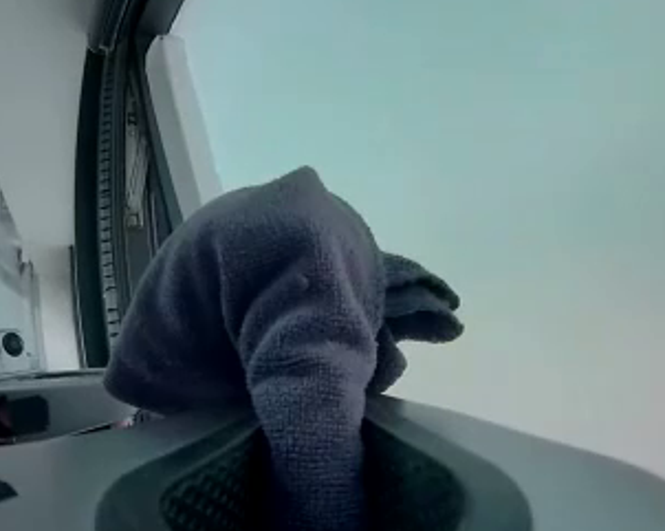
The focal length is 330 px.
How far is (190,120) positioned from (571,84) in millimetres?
455

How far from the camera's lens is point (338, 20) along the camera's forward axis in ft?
0.77

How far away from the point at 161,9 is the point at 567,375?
0.63 metres

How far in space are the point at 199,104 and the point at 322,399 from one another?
0.46m

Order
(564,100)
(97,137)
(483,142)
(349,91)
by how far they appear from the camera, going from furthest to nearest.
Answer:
(97,137) → (349,91) → (483,142) → (564,100)

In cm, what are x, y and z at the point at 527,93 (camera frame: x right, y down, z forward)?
(11.4, -9.8, 16.2)

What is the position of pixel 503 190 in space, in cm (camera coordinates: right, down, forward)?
(10.5, -4.5, 18.8)

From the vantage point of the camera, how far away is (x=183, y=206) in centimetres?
42.6

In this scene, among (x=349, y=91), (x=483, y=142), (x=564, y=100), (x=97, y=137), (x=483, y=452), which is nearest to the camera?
(x=483, y=452)

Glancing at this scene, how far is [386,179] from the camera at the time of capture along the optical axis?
247 millimetres

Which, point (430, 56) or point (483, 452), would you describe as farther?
point (430, 56)

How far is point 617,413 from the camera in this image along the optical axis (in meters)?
0.16

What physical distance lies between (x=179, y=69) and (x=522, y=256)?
1.665 feet

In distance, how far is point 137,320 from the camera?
104 millimetres

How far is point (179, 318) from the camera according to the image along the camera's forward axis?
10.1 centimetres

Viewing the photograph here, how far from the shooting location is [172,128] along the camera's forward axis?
431 millimetres

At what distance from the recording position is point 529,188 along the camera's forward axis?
0.18 metres

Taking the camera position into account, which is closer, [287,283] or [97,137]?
[287,283]

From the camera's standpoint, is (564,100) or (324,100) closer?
(564,100)

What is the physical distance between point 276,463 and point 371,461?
26 mm

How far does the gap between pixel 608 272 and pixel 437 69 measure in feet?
0.54

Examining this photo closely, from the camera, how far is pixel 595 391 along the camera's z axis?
172mm

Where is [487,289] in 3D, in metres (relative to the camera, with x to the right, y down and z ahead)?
(0.104, 0.017, 0.212)
